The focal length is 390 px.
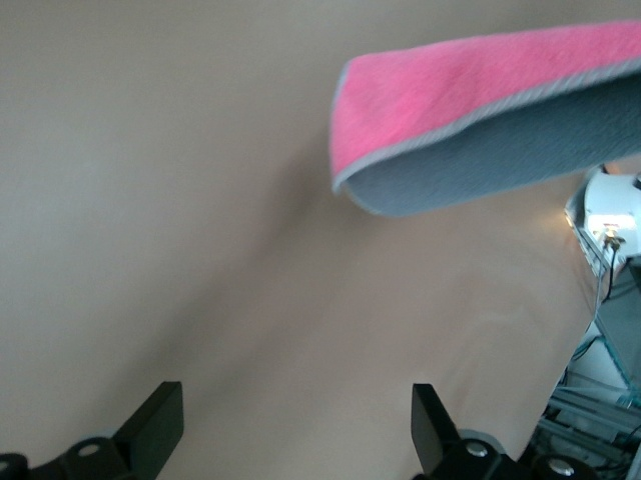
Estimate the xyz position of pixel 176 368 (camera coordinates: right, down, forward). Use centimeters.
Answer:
(-17.6, 14.9, 46.2)

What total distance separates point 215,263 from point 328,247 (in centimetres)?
16.2

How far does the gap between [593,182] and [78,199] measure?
3.564 feet

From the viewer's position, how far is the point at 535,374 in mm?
807

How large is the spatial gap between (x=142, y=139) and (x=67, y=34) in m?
0.12

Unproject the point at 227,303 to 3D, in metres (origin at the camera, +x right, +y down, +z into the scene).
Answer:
(-0.121, 0.075, 0.492)

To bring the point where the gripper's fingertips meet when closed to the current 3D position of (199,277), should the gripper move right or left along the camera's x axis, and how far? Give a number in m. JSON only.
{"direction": "left", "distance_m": 0.141}

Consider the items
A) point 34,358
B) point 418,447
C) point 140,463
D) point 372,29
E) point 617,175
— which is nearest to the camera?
point 140,463

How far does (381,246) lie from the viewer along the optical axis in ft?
2.00

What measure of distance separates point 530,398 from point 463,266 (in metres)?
0.35

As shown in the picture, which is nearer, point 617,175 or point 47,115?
point 47,115

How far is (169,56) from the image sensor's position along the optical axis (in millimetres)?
454

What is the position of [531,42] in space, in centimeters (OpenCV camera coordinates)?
(13.5, -13.1, 25.0)

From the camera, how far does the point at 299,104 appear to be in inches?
21.14

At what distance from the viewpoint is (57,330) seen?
404mm

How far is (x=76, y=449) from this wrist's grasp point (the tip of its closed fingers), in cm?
8.2

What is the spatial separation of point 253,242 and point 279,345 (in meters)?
0.14

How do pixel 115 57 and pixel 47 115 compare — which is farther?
pixel 115 57

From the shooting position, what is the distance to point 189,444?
470mm

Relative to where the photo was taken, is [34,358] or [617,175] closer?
[34,358]

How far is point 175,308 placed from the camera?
0.46 metres

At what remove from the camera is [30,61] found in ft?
1.28

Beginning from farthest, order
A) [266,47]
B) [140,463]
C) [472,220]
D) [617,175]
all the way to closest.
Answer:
1. [617,175]
2. [472,220]
3. [266,47]
4. [140,463]

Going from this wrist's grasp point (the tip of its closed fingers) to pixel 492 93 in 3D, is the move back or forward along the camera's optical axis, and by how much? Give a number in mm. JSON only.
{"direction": "forward", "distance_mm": 79}

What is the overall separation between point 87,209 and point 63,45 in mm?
173

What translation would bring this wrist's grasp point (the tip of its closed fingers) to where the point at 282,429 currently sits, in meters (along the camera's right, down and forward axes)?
(-0.045, 0.192, 0.365)

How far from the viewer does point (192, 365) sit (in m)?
0.47
